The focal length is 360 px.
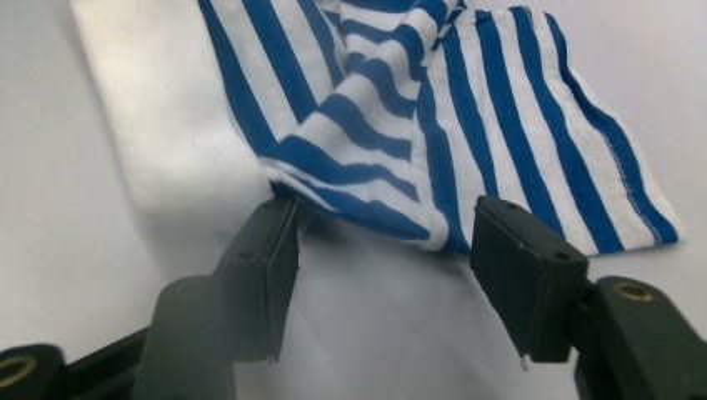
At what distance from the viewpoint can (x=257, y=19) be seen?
11.4 centimetres

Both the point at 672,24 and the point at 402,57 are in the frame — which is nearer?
the point at 402,57

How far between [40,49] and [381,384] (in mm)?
170

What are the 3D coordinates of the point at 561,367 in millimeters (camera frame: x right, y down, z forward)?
(56, 45, 96)

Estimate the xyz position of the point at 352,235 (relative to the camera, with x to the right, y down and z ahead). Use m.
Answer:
(0.000, 0.011, 0.113)

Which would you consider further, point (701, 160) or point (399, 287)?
point (701, 160)

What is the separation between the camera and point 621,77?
159 millimetres

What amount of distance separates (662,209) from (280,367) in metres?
0.137

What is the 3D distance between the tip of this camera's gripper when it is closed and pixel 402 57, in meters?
0.051

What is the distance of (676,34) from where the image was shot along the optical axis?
17.8 cm

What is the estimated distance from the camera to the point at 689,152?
0.465 feet

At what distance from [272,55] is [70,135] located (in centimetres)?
7.4

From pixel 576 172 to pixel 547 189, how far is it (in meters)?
0.023

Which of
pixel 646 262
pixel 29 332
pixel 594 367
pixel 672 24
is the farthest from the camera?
pixel 672 24

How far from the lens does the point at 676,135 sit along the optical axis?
146 millimetres

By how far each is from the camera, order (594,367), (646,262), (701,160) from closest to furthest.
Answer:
(594,367) < (646,262) < (701,160)

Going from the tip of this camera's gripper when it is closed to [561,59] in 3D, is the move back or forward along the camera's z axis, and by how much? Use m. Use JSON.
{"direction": "forward", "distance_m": 0.027}

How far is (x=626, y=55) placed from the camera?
167 mm

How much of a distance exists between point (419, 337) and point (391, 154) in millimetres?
52

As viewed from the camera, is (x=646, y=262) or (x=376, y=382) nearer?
(x=376, y=382)

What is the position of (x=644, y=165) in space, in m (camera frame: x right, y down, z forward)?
(0.107, -0.012, 0.132)

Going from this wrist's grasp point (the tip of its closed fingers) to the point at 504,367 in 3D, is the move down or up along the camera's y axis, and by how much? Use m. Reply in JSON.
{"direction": "down", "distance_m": 0.040}

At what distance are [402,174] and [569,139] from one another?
0.204 feet

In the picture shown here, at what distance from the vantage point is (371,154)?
0.101m

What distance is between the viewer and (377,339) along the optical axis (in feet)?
0.326

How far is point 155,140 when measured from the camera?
0.273ft

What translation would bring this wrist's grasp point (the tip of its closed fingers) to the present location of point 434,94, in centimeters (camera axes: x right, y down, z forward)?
(1.8, -4.2, 0.9)
